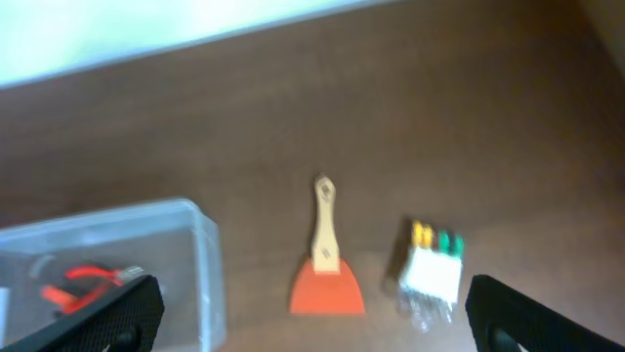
[request] Relative move from jaws to the orange scraper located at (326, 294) in inches?
[reply] 0.8 inches right, then 9.7 inches down, then 9.5 inches forward.
[request] The container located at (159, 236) right of the gripper? Return a boolean.
[reply] False
[request] Test item: indicate whether the wooden handle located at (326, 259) is located left or right of the gripper.
[reply] Right.
[request] How far in front of the end effector tip, along its axis, is the wooden handle in inches?
[reply] ~10.5 inches.
